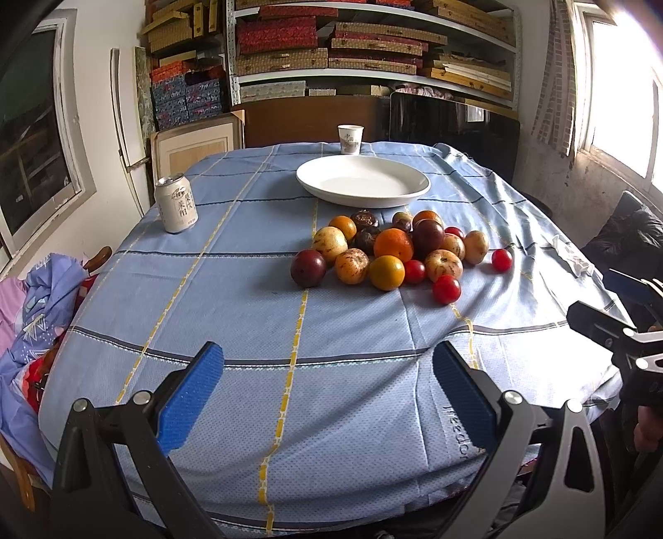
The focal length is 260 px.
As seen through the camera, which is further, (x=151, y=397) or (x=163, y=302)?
(x=163, y=302)

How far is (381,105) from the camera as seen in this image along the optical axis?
1254 mm

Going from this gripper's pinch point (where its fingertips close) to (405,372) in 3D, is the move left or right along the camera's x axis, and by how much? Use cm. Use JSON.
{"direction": "right", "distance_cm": 5.7}

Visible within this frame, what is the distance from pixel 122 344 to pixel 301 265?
225mm

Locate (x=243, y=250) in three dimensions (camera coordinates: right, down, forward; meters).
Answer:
(-0.116, -0.032, 0.336)

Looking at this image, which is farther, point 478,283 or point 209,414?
point 478,283

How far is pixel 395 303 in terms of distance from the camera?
253mm

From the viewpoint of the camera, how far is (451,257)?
27.0 cm

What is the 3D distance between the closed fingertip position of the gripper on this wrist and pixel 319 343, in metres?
0.087

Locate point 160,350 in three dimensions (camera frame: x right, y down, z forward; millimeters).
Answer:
(-167, 76, 207)

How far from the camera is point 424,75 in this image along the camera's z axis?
3.718 feet

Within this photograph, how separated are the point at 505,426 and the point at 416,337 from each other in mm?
163

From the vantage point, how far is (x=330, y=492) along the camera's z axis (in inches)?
4.31

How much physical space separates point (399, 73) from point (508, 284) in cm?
151.2

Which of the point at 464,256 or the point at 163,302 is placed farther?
the point at 464,256

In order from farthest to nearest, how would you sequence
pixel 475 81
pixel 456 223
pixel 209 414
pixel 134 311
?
pixel 475 81, pixel 456 223, pixel 134 311, pixel 209 414

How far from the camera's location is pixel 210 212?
0.424 m

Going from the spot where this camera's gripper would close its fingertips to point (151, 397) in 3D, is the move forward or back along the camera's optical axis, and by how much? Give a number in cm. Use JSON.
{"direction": "back", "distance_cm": 6.9}

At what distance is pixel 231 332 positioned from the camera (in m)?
0.228

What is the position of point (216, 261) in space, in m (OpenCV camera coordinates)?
(-0.148, -0.016, 0.317)

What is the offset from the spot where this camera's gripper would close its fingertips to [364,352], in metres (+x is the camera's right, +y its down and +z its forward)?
(0.030, 0.030, 0.070)

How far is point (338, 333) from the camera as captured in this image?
222 millimetres

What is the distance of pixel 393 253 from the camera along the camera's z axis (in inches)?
11.10

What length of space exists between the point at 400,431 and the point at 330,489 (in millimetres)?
59

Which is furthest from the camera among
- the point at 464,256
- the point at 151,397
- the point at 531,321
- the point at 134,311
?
the point at 464,256

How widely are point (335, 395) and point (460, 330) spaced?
4.62 inches

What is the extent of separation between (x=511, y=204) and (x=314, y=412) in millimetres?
583
